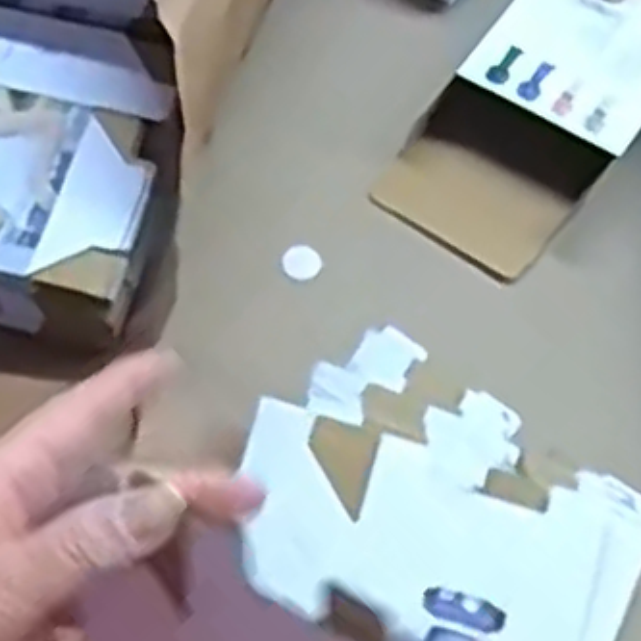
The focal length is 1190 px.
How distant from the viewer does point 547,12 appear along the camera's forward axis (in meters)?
0.670

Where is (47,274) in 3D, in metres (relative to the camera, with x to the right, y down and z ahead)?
(-0.127, -0.021, 0.544)

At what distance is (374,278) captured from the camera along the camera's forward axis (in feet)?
2.256

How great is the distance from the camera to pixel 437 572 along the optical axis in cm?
48.3

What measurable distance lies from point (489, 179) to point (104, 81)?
8.45 inches

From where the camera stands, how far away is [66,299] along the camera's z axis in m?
0.554

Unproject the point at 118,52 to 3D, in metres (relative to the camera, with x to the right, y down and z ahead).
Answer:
(-0.103, -0.137, 0.595)

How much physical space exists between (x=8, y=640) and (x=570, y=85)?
1.457 ft

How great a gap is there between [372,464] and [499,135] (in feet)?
0.772

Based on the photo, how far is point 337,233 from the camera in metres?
0.693

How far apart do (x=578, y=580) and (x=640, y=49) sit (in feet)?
1.036

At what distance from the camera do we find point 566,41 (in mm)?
662

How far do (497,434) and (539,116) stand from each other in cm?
19.1

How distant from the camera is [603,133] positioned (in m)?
0.635

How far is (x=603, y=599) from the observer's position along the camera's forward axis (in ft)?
1.601

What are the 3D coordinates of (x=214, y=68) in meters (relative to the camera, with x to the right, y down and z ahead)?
(-0.049, -0.118, 0.549)

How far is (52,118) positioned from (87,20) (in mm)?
68

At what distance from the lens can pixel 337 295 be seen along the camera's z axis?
0.678 meters
